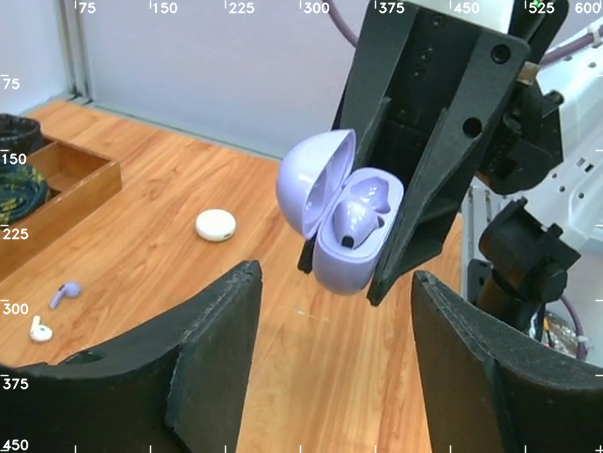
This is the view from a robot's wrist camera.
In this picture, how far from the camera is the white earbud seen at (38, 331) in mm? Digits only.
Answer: 442
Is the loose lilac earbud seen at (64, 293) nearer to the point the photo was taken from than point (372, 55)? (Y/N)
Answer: N
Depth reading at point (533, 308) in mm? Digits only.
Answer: 477
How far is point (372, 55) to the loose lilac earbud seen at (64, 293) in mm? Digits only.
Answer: 418
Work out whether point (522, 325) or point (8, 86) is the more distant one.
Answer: point (8, 86)
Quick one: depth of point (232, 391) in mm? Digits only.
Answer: 117
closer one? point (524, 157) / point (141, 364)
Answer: point (141, 364)
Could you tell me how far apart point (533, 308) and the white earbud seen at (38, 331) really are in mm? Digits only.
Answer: 489
